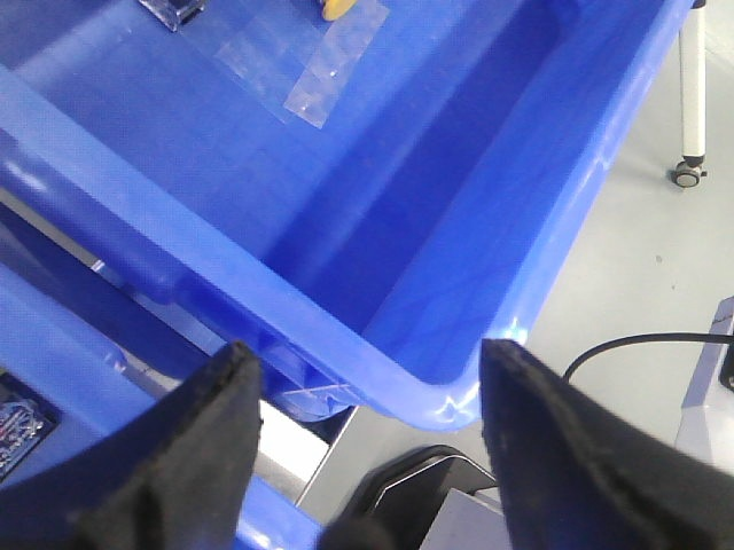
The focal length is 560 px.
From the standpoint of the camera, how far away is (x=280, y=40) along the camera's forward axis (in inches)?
15.63

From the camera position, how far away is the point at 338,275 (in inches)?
14.31

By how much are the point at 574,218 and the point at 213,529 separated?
7.60 inches

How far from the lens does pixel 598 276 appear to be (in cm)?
132.7

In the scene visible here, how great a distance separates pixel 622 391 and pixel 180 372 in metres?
1.204

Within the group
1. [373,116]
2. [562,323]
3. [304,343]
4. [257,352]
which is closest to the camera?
[304,343]

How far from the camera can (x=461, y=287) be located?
0.862 feet

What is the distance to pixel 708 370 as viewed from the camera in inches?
17.61

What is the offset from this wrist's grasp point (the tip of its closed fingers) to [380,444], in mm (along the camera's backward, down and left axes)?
(-930, 322, -24)

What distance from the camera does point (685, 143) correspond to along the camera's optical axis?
1.408 metres

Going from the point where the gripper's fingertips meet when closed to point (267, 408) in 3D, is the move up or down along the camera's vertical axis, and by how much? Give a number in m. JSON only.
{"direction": "down", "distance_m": 0.053}

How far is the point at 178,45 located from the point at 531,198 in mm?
244

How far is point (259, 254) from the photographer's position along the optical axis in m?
0.347

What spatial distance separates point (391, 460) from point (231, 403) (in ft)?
3.335

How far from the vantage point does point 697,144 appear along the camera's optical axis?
1396mm

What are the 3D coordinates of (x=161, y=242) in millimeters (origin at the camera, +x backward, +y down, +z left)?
(-172, -3, 62)

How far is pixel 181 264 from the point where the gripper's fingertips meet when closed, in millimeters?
86

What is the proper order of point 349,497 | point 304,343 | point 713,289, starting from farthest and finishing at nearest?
point 713,289
point 349,497
point 304,343

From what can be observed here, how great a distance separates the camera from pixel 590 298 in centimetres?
130.1

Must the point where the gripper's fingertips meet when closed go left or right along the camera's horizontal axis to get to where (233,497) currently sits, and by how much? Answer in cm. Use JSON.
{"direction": "left", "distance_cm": 2.2}

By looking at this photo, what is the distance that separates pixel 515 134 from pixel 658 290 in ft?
3.788

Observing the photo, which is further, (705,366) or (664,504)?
(705,366)

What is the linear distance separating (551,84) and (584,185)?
18.9cm

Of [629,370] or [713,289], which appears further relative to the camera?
[713,289]

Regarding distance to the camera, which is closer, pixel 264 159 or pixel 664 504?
pixel 664 504

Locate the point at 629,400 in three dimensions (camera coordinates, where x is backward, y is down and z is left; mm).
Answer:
(-1264, 329, -579)

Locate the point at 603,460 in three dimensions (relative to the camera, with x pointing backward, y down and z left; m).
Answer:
(-0.069, 0.025, -0.029)
